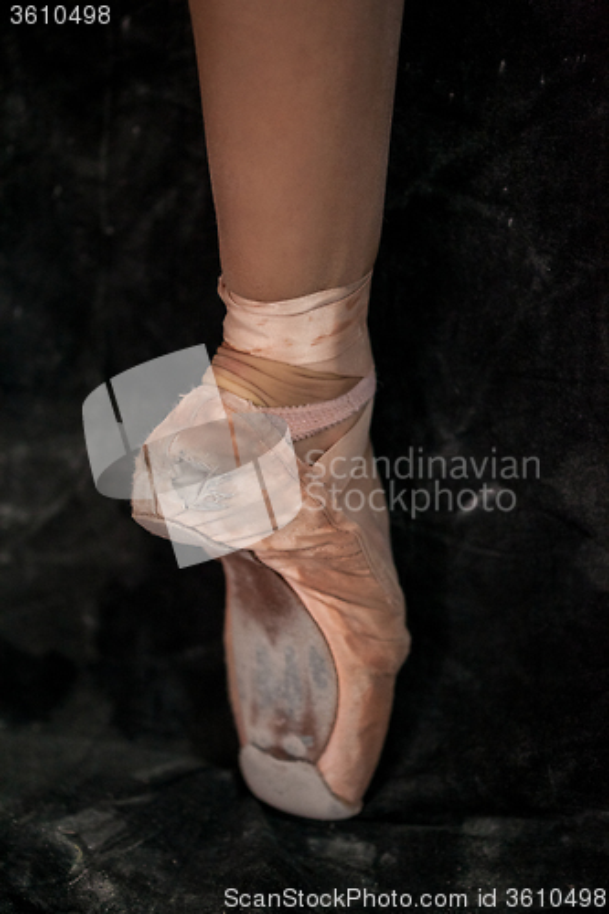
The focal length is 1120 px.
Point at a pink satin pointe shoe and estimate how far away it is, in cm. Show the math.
Location: (291, 552)
Edges: (262, 304), (320, 816)
Span in the image = sqrt((320 - 262)**2 + (816 - 304)**2) = 515 px
Physical span ~ 22.3 cm
Distance = focal length * physical span / span in the image = 1120 * 22.3 / 515 = 48.5 cm
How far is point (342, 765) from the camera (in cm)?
52.6
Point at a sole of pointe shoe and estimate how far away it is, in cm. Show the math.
Location: (280, 691)
Edges: (251, 552), (308, 818)
Span in the image = sqrt((308 - 251)**2 + (818 - 552)**2) = 272 px
Physical span ~ 12.7 cm
Distance = focal length * physical span / span in the image = 1120 * 12.7 / 272 = 52.3 cm
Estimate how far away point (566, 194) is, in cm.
48.0
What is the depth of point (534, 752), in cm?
53.6
